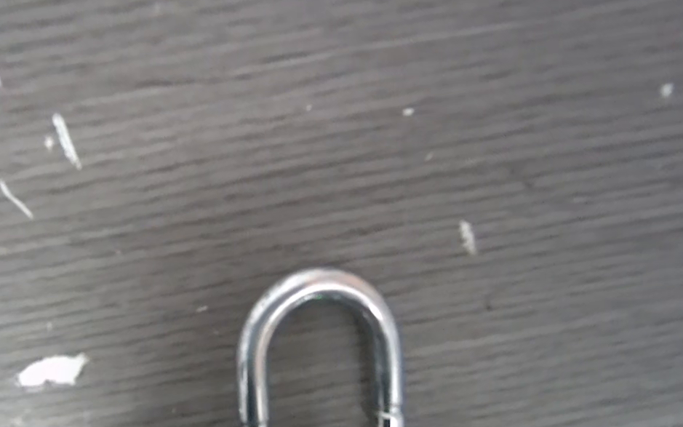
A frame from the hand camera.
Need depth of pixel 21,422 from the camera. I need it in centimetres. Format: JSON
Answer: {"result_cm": 8}
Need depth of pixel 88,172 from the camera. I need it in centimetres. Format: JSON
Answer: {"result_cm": 8}
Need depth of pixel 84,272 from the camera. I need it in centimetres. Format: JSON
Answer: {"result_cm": 8}
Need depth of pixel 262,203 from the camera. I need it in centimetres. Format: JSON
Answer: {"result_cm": 9}
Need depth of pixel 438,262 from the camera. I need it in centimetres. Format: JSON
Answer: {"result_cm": 10}
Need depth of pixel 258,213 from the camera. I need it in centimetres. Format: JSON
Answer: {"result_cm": 9}
